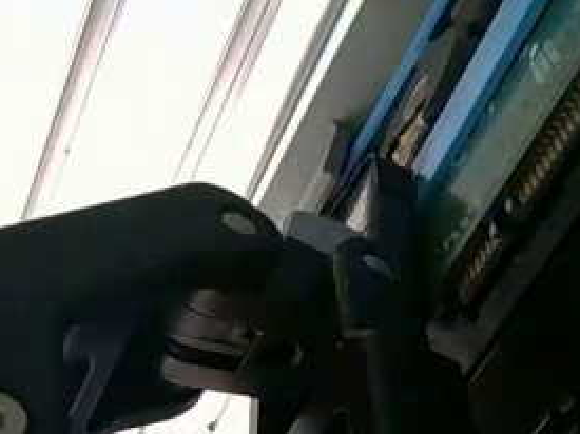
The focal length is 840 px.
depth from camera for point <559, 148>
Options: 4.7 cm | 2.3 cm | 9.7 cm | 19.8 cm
9.7 cm
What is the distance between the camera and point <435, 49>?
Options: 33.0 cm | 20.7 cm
20.7 cm
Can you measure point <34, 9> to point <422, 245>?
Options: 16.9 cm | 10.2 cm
16.9 cm
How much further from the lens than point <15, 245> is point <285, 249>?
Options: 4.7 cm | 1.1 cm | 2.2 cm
2.2 cm
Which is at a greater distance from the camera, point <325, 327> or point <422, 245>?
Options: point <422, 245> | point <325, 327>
point <422, 245>
